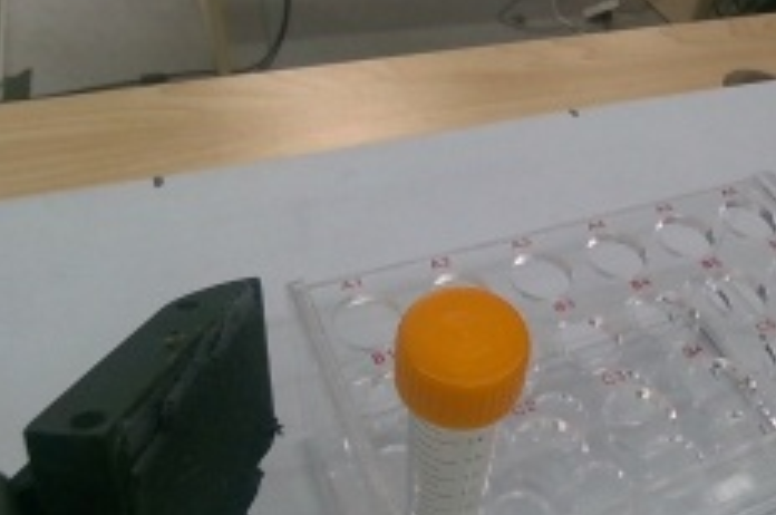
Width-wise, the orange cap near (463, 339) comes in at 2.0 cm.
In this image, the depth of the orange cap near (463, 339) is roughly 11.1 cm.
